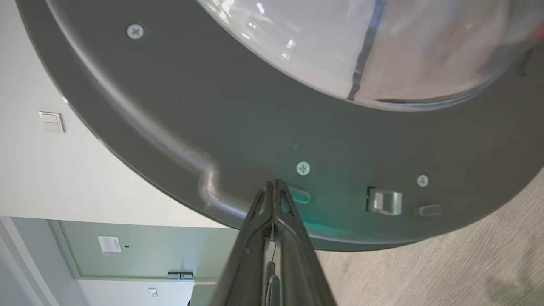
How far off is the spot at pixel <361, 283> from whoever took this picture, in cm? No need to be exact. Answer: About 82 cm.
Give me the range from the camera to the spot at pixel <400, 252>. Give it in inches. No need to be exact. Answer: Depth: 25 in.
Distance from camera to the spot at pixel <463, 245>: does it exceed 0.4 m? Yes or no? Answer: Yes.
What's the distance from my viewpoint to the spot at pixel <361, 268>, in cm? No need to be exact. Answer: 83 cm from the camera.
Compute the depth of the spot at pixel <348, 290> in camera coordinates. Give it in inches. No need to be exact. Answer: It's roughly 35 in from the lens.
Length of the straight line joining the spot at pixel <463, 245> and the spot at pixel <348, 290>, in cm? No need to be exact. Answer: About 58 cm, straight-line.
